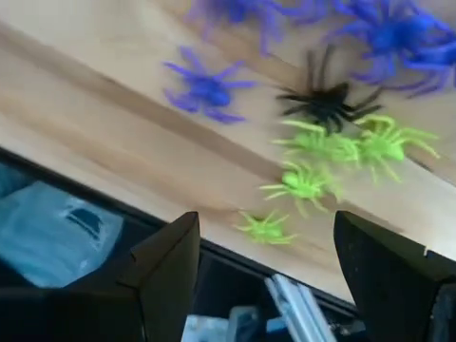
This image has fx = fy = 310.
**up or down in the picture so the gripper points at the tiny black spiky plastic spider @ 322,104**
Up

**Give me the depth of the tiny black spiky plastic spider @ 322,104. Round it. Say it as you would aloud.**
Ten centimetres

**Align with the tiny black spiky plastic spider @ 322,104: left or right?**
Right

